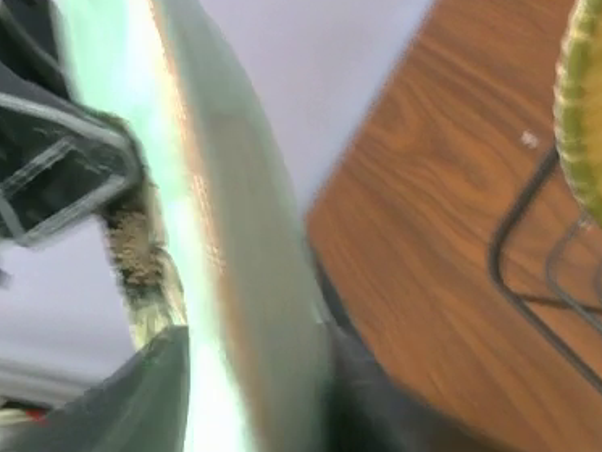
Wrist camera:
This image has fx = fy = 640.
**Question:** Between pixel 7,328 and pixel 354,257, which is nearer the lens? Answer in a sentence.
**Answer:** Pixel 354,257 sits closer.

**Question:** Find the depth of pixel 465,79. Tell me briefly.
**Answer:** Approximately 56.1 centimetres.

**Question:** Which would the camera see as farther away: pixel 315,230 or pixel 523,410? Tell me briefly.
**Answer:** Probably pixel 315,230.

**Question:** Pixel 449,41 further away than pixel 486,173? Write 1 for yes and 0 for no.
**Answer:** 1

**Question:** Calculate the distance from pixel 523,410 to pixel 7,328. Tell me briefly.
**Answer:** Roughly 59.6 centimetres.

